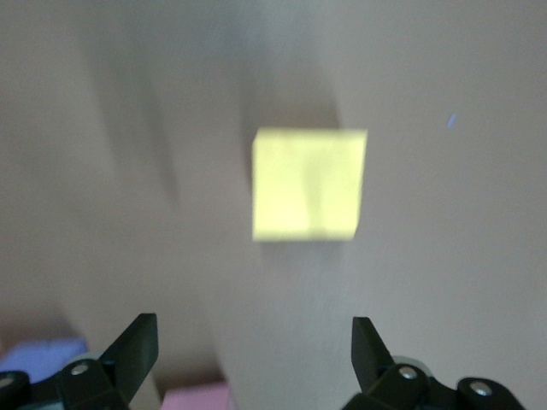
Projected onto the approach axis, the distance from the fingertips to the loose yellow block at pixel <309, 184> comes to 3.3 cm.
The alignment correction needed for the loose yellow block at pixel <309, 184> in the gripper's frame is 3.0 cm right and 7.3 cm up.
